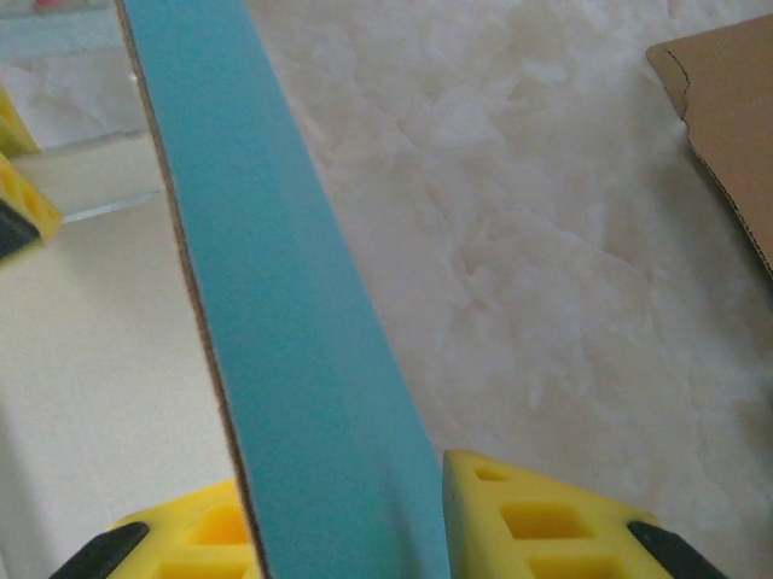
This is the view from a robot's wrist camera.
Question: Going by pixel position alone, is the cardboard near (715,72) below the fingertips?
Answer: No.

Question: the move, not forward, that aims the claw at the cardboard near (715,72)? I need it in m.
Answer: Right 0.194 meters, up 0.070 meters.

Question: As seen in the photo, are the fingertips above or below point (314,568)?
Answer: Above.

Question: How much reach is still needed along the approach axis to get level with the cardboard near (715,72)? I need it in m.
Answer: Approx. 0.236 meters.

